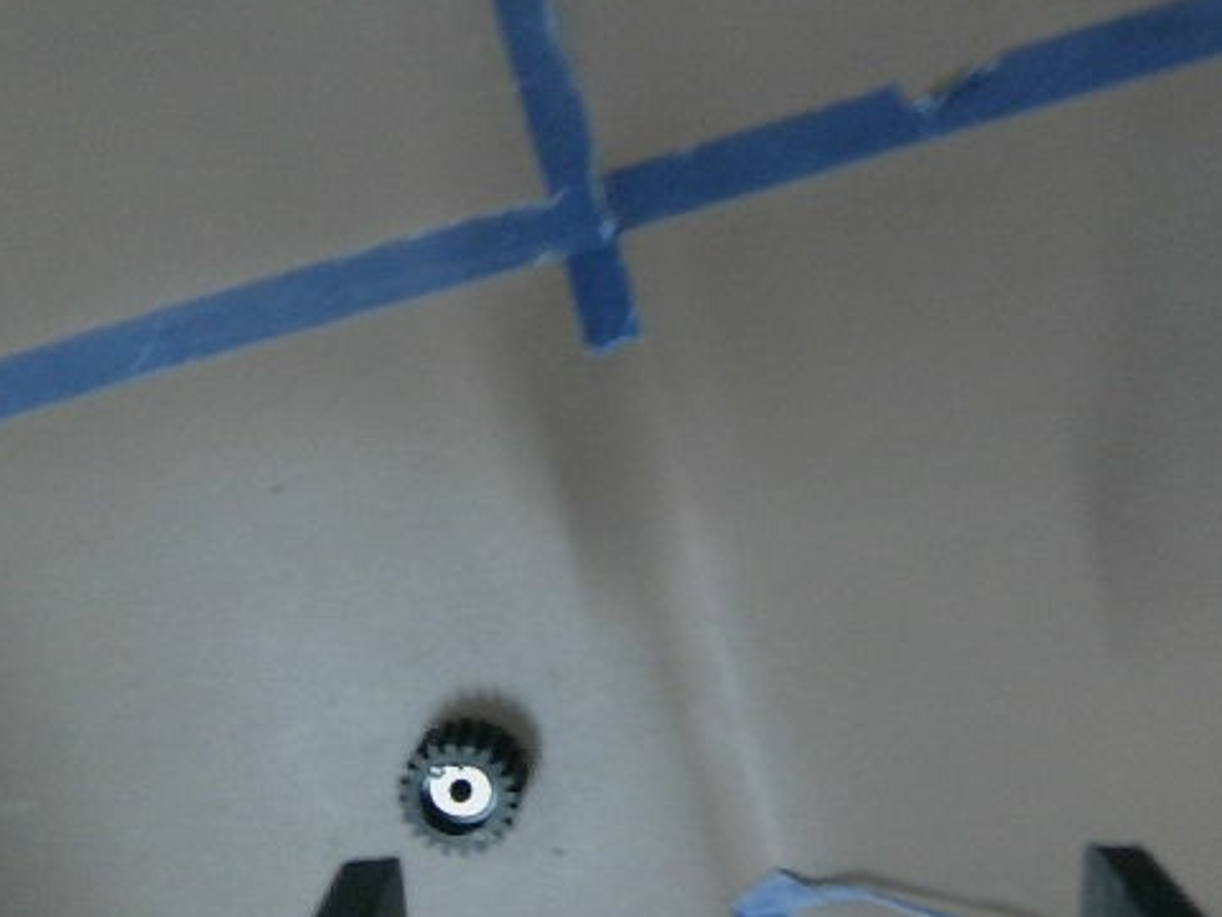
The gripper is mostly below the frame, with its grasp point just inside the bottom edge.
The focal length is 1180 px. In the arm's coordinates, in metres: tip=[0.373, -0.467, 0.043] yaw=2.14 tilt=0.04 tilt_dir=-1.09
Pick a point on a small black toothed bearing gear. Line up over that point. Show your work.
Small black toothed bearing gear: at (467, 775)
Spot straight below the gripper: (728, 749)
Gap right in the image ≈ -0.046 m
Gap up in the image ≈ -0.004 m
Image right, in the arm's axes = (cos(yaw), sin(yaw)) = (cos(2.14), sin(2.14)) = (-0.539, 0.842)
Image up, in the arm's axes = (-sin(yaw), cos(yaw)) = (-0.842, -0.539)
Move = gap right * image right + gap up * image up = -0.046 * (-0.539, 0.842) + (-0.004) * (-0.842, -0.539) = (0.028, -0.037) m
Goal = tip + move = (0.373, -0.467) + (0.028, -0.037) = (0.401, -0.504) m
Distance to move = sqrt(0.028^2 + (-0.037)^2) = 0.046 m
Lined up before moving (within 0.02 m)? 0.046 >= 0.02, so no
